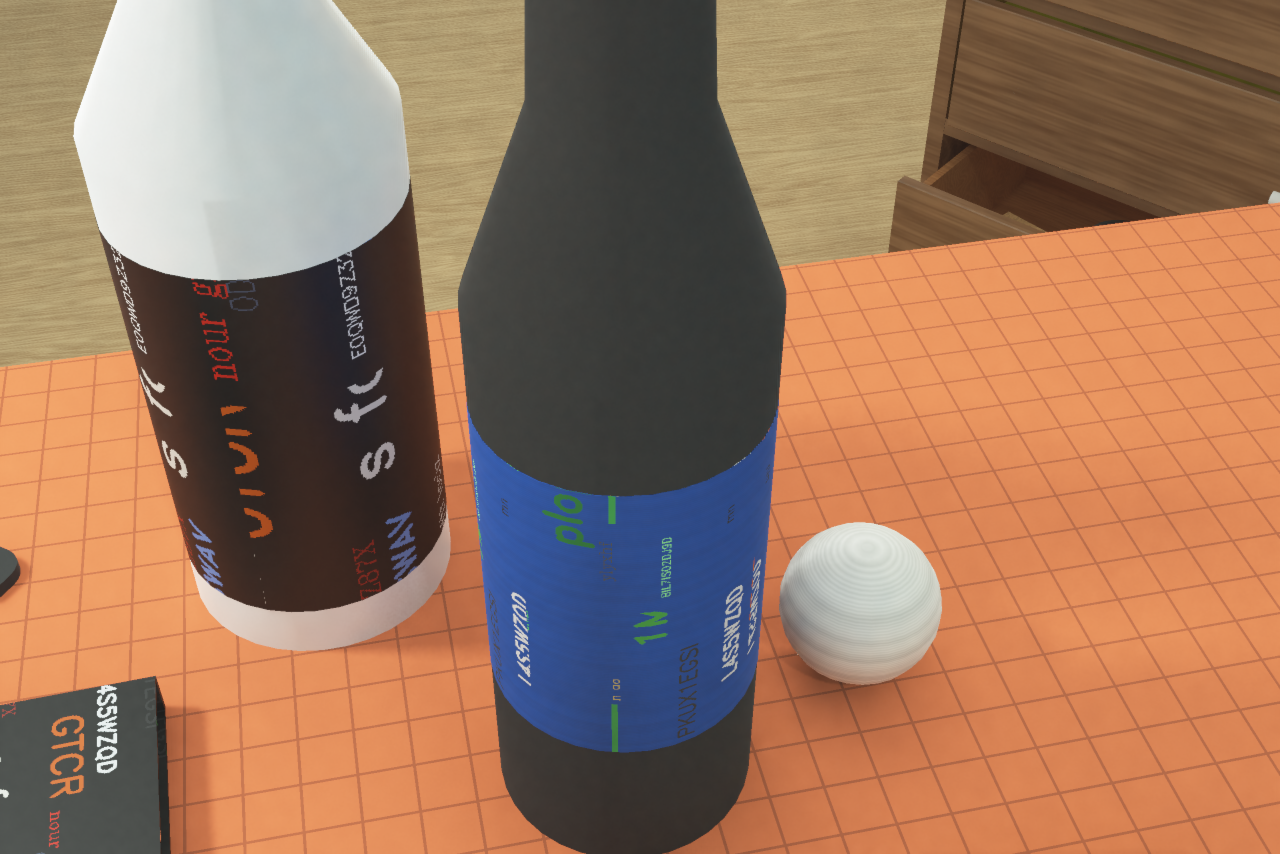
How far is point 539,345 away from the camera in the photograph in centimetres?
26.2

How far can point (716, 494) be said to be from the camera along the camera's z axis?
0.285 m

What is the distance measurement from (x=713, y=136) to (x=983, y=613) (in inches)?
7.82

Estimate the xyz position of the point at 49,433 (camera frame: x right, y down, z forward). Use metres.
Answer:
(-0.175, 0.002, 0.461)

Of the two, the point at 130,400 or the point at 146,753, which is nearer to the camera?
the point at 146,753

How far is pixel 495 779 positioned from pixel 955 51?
46.01 inches

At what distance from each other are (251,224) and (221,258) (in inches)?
0.42

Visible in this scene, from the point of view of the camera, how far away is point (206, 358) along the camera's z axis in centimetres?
33.6

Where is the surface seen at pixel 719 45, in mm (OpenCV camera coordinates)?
(112, -540, 2206)

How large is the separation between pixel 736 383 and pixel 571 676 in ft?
0.258

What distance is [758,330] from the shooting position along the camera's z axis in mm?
270

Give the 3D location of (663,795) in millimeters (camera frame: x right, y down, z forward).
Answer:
(5, 80, 340)

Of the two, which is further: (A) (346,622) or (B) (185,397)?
(A) (346,622)

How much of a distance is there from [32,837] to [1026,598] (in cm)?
25.1

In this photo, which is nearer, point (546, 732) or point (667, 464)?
point (667, 464)

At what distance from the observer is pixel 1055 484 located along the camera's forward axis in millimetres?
446

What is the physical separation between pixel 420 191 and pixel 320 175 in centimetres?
164.2

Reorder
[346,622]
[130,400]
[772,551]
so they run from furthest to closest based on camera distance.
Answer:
1. [130,400]
2. [772,551]
3. [346,622]

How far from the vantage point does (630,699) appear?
316 mm

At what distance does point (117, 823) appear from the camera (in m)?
0.346

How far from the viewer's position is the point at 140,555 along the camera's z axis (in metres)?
0.424

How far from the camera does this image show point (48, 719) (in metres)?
0.367

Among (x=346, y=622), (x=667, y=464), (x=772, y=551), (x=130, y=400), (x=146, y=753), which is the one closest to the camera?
(x=667, y=464)
